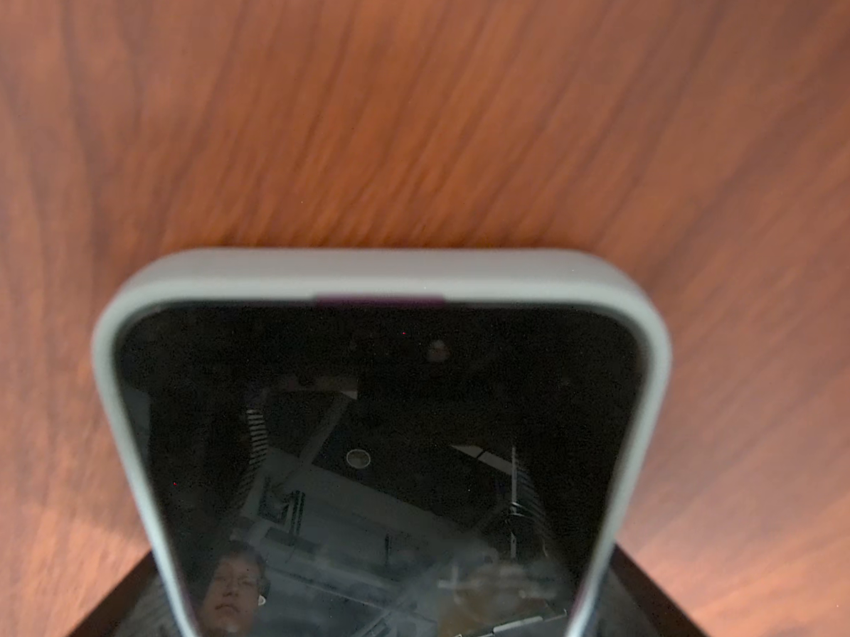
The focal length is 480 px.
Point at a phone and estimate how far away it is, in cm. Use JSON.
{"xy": [380, 418], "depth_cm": 6.8}
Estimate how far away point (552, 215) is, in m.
0.064
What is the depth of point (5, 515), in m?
0.090
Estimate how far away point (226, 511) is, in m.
0.075
